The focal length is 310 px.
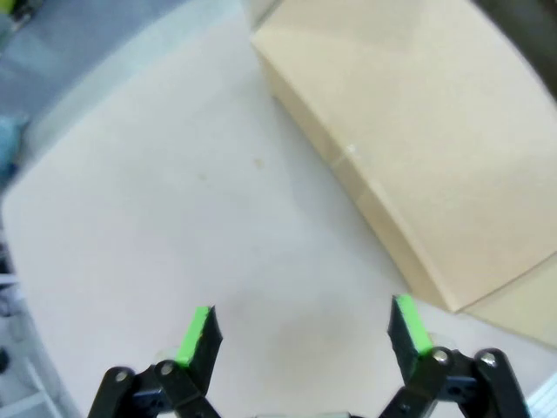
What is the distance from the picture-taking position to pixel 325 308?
28.8 centimetres

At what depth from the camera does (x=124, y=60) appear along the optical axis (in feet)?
3.849

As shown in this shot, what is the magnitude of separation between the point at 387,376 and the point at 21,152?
6.009ft

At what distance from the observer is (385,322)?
281mm

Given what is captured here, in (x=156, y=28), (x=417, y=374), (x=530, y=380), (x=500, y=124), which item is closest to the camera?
(x=417, y=374)

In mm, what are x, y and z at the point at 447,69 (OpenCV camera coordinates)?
(95, -91, 152)

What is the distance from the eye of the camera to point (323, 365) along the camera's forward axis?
28.4 cm

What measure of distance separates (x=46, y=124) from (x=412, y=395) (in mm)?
1753

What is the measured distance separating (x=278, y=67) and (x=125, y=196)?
218 millimetres

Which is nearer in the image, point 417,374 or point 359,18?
point 417,374

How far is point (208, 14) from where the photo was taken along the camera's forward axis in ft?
3.770

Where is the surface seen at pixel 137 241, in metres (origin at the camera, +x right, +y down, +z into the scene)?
(-0.156, 0.018, 0.309)

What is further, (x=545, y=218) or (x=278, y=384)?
(x=278, y=384)

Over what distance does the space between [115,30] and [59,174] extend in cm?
136.7

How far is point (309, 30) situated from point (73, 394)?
0.478m

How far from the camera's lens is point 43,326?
1.033ft

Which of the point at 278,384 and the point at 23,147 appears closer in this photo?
the point at 278,384

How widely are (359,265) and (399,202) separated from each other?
11.2cm

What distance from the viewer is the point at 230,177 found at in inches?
11.98

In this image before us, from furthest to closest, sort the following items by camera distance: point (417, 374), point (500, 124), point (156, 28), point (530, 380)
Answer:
point (156, 28), point (530, 380), point (500, 124), point (417, 374)

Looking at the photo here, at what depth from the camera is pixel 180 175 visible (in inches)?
12.18

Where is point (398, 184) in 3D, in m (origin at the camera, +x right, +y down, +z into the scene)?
(0.070, -0.025, 0.186)

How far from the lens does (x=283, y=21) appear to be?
0.193 m
